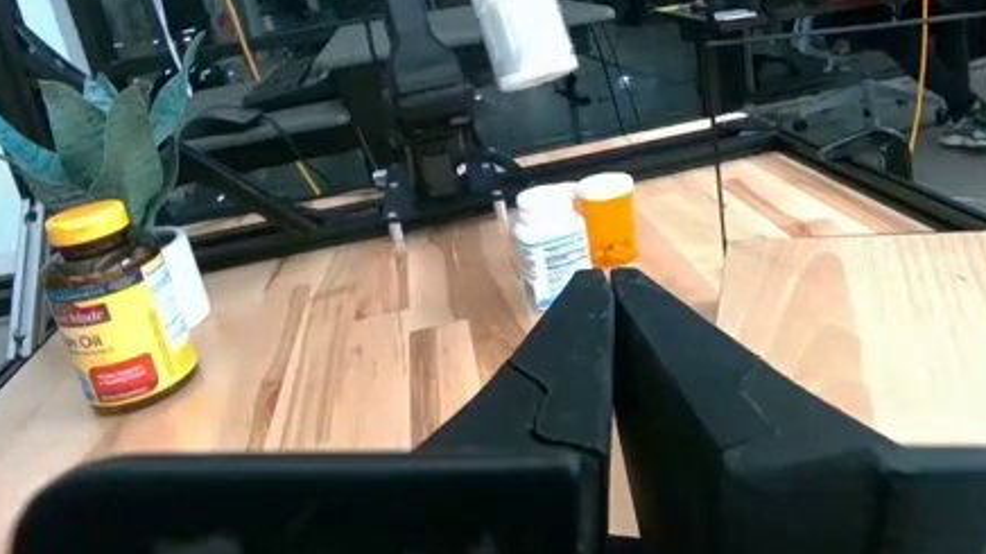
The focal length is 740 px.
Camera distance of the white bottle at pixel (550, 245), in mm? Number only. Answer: 520
